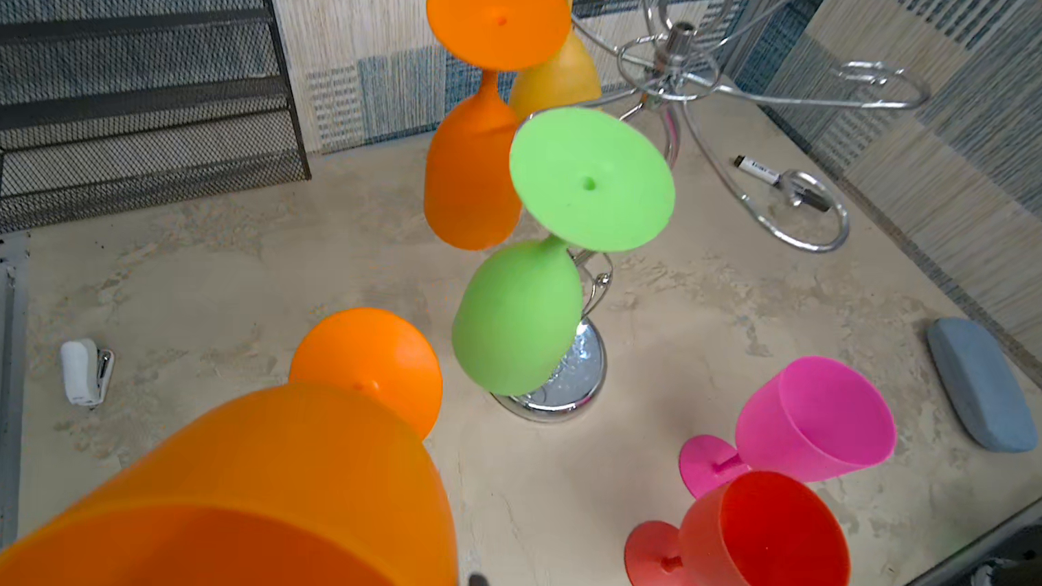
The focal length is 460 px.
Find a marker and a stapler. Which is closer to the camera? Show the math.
Marker: at (758, 171), depth ≈ 70.4 cm
Stapler: at (82, 373), depth ≈ 45.2 cm
Compare the depths: 45.2 < 70.4
Closer: stapler
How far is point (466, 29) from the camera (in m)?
0.237
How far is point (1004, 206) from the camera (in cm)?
59.4
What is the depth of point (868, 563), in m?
0.455
